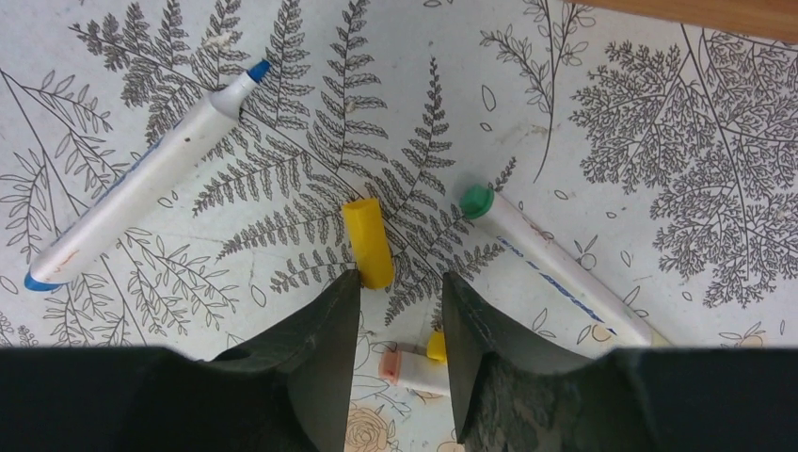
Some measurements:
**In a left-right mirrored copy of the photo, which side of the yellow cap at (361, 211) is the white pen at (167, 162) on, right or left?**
Right.

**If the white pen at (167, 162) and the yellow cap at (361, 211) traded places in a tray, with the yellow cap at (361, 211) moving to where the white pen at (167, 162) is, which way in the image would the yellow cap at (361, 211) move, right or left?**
Left.

